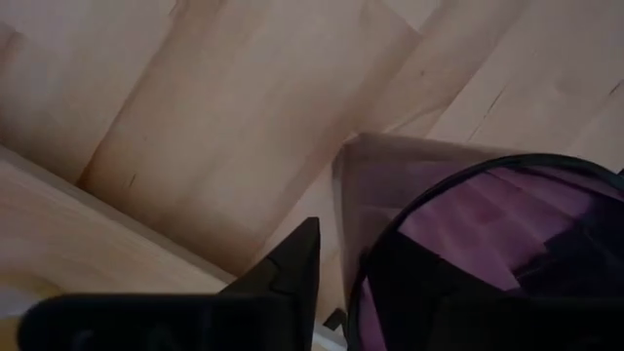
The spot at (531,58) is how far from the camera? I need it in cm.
23.5

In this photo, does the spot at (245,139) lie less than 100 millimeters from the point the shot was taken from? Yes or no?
No.

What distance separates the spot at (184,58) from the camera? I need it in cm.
21.2

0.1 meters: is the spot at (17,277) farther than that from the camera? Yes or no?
Yes.

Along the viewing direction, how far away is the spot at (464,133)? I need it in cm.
24.8

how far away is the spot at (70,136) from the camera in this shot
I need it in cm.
21.9

